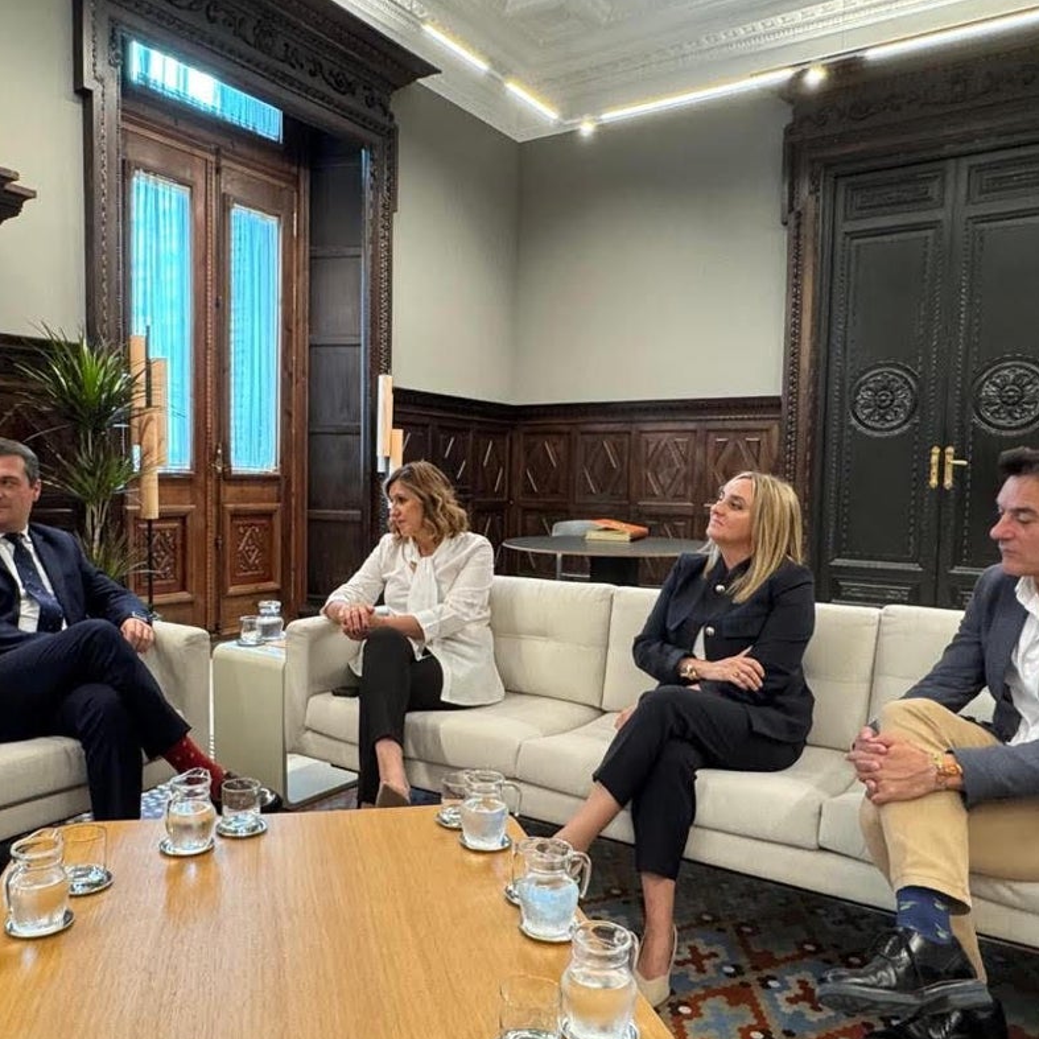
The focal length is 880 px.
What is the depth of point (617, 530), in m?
4.367
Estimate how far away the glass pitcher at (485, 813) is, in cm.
157.1
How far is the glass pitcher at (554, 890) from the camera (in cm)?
127.8
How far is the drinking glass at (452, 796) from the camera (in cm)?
168.9
